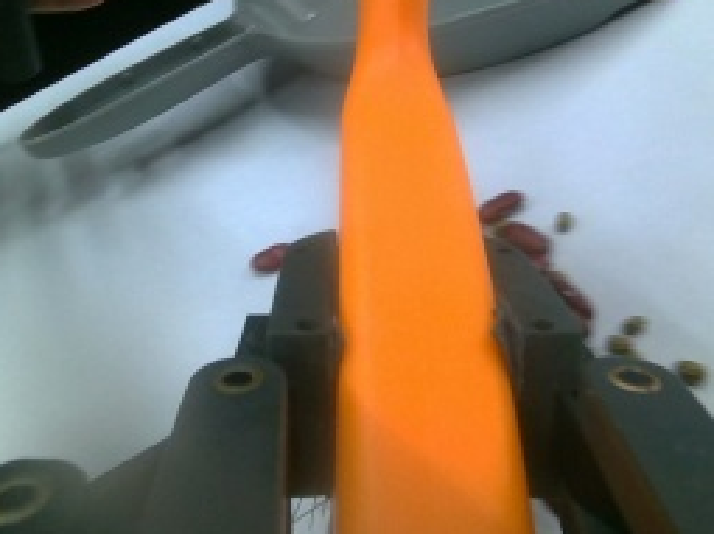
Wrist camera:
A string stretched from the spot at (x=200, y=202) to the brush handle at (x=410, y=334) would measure 177 millimetres.
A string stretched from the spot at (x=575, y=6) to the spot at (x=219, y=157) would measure 150 millimetres.
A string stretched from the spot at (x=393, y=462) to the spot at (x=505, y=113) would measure 171 millimetres.
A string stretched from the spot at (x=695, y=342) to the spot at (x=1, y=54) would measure 287 millimetres.
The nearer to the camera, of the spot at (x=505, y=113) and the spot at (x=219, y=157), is the spot at (x=505, y=113).
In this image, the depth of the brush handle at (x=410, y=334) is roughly 79 millimetres.
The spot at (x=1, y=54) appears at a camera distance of 262 millimetres.
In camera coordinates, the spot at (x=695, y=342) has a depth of 136 millimetres.
